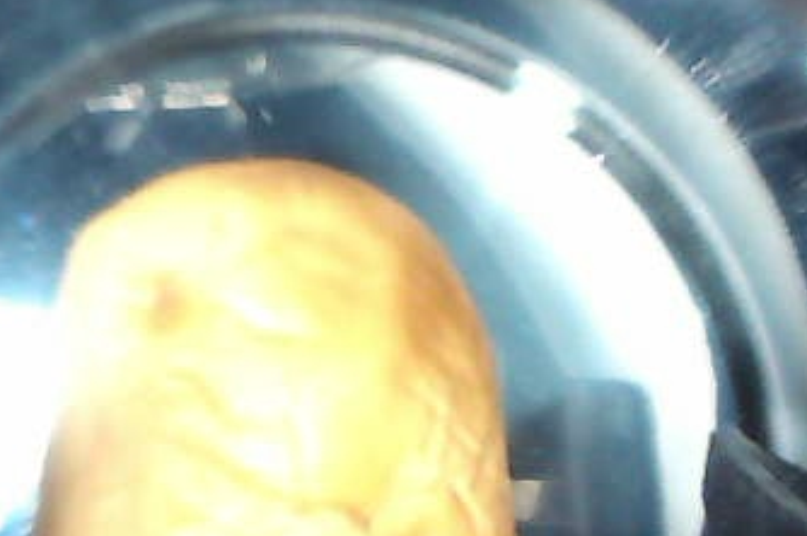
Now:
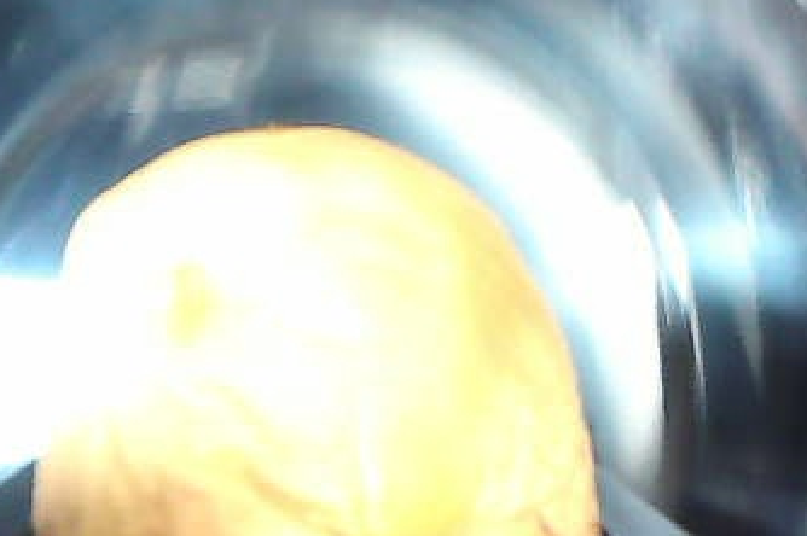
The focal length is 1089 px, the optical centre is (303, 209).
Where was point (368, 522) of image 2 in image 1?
moved
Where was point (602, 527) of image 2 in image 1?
on the gripper
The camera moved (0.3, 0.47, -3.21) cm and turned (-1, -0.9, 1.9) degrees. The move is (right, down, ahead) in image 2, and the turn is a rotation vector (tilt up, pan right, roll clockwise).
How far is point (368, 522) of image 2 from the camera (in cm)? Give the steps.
In image 1: it moved, so can't triangulate
Estimated depth ≈ 8.2 cm
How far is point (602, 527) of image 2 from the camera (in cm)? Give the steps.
In image 1: it moves with the camera, so can't triangulate
Estimated depth ≈ 10.0 cm
